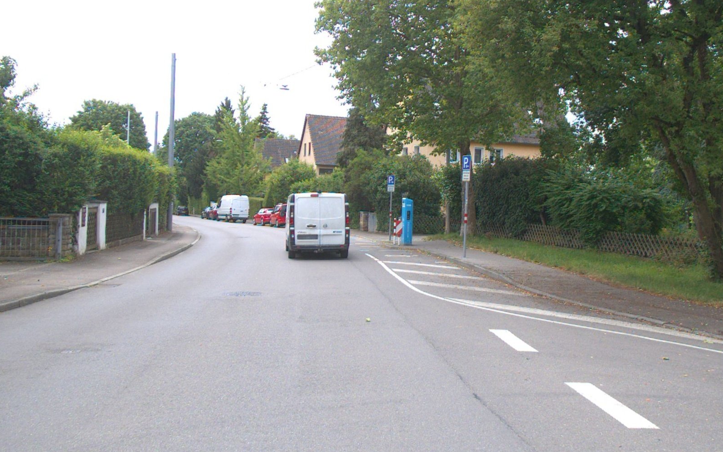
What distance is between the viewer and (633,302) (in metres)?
12.6

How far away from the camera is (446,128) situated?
3019 centimetres

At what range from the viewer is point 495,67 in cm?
1521

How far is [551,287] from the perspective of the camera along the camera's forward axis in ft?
48.3

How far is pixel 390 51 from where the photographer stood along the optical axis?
29.1 m

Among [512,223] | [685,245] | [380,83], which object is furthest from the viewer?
[512,223]

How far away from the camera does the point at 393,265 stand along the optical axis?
65.9 feet

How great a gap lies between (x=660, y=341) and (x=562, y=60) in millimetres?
6937

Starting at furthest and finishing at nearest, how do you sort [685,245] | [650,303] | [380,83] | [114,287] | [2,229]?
[380,83]
[685,245]
[2,229]
[114,287]
[650,303]

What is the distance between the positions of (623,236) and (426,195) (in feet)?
60.9

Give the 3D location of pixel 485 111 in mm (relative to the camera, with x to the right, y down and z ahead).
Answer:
(5138, -4509, 30019)

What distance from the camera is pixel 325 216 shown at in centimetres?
2142

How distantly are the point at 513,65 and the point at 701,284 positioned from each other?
6532mm

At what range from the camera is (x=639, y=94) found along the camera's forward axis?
44.8 feet

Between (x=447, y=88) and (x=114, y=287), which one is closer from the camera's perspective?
(x=114, y=287)

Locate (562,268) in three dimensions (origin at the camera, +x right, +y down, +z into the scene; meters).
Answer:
(5.16, 1.02, 18.71)

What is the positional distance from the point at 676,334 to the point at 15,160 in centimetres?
1542

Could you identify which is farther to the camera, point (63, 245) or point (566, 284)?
point (63, 245)

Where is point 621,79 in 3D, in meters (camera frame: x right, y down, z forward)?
(5.05, -2.71, 14.03)

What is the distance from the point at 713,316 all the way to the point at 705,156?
3637mm

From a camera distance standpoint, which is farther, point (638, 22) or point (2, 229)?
point (2, 229)

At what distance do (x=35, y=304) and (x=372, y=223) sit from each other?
35.1 meters

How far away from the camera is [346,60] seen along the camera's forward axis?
33.3 meters
